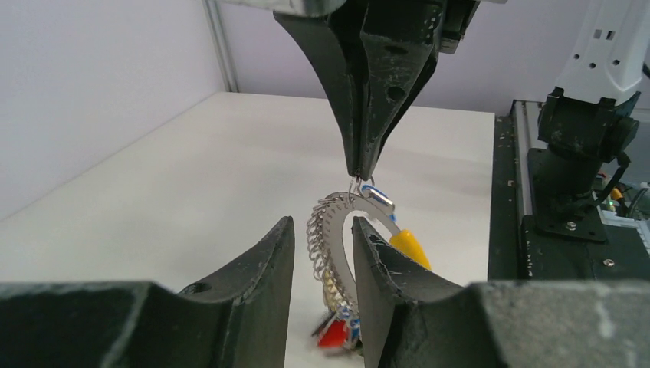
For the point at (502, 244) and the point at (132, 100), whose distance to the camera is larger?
the point at (132, 100)

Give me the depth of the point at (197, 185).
54.7 cm

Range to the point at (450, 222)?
42.8 cm

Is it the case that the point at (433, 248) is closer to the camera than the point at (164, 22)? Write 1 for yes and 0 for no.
1

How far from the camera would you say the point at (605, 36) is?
31.8 cm

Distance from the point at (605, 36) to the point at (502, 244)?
23.8 cm

